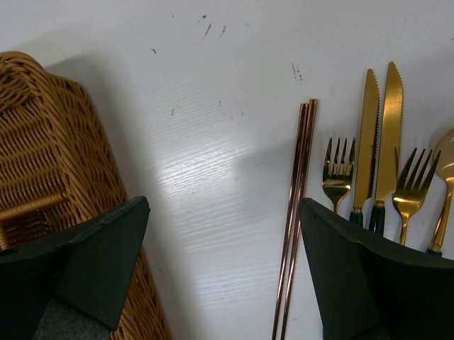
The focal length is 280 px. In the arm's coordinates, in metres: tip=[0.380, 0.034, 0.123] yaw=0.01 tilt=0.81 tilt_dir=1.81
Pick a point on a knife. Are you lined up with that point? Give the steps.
Knife: pixel (393, 108)
Where the gripper would land if it went straight down: (255, 179)
Gap right in the image ≈ 0.112 m
Gap up in the image ≈ 0.061 m
Image right, in the arm's axes = (cos(yaw), sin(yaw)) = (cos(0.01), sin(0.01)) = (1.000, 0.010)
Image up, in the arm's axes = (-sin(yaw), cos(yaw)) = (-0.010, 1.000)
Move = gap right × image right + gap up × image up = 0.112 × (1.000, 0.010) + 0.061 × (-0.010, 1.000) = (0.111, 0.062) m
Target = tip + move = (0.380, 0.034) + (0.111, 0.062) = (0.491, 0.096) m
Length of the move = √(0.111² + 0.062²) = 0.127 m
Lined up (within 0.02 m)? 0.127 ≥ 0.02, so no
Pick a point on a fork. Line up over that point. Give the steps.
Fork: pixel (336, 184)
Where the gripper would land if it went straight down: (255, 179)
Gap right in the image ≈ 0.070 m
Gap up in the image ≈ -0.002 m
Image right, in the arm's axes = (cos(yaw), sin(yaw)) = (cos(0.01), sin(0.01)) = (1.000, 0.010)
Image up, in the arm's axes = (-sin(yaw), cos(yaw)) = (-0.010, 1.000)
Move = gap right × image right + gap up × image up = 0.070 × (1.000, 0.010) + (-0.002) × (-0.010, 1.000) = (0.070, -0.001) m
Target = tip + move = (0.380, 0.034) + (0.070, -0.001) = (0.450, 0.033) m
Length of the move = √(0.070² + (-0.001)²) = 0.070 m
Lined up before the move (within 0.02 m)? 0.070 ≥ 0.02, so no
